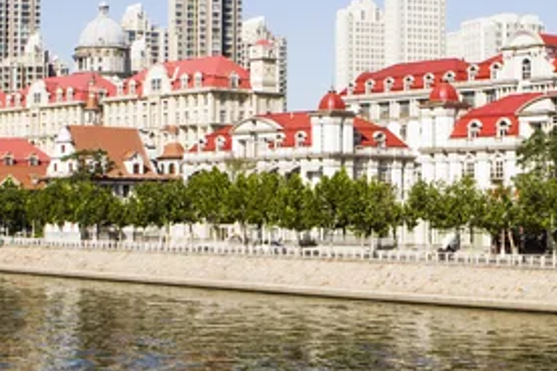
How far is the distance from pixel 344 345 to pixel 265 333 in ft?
22.8

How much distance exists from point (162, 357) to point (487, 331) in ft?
66.1

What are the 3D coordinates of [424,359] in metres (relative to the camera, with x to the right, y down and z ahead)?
(7.02, 8.36, 64.73)

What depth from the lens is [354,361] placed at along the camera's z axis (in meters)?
64.1

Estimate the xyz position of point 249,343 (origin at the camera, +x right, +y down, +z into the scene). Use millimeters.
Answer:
(-1511, 8282, 71167)

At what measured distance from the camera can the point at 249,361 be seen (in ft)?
210

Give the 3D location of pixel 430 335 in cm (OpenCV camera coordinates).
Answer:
(842, 830, 7456)

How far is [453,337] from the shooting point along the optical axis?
73440mm

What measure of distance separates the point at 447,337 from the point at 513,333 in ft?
13.7

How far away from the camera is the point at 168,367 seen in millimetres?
62416

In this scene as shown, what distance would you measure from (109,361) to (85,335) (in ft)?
37.0

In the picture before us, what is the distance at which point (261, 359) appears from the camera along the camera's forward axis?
6487 centimetres

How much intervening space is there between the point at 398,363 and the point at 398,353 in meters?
3.60

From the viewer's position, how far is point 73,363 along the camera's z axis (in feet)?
211

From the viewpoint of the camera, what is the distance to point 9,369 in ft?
206

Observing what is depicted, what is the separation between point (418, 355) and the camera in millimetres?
66182

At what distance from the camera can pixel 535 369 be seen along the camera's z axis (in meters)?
60.9
